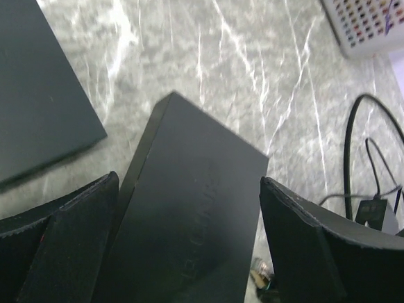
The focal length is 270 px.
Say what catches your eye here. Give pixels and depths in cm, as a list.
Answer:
- switch (186, 217): 16.0 cm

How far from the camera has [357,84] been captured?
449 mm

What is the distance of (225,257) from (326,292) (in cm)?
10.7

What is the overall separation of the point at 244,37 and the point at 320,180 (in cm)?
18.2

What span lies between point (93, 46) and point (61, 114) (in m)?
0.068

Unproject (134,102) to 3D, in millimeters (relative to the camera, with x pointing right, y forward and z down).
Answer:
(-47, 188, -34)

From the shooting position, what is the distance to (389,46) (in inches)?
15.11

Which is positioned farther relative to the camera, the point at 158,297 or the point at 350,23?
the point at 350,23

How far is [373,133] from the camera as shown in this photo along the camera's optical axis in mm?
444

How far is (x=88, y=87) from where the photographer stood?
171 mm

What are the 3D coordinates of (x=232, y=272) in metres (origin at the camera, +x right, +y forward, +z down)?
(0.019, 0.174, 0.078)

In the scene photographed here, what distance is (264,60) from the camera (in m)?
0.298

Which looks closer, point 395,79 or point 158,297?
point 158,297

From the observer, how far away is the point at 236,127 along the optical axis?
9.67 inches

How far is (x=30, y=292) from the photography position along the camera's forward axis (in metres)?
0.074

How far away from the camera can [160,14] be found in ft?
0.721

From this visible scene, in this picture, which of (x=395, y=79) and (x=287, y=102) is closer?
(x=287, y=102)

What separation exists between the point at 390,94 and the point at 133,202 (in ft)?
1.969
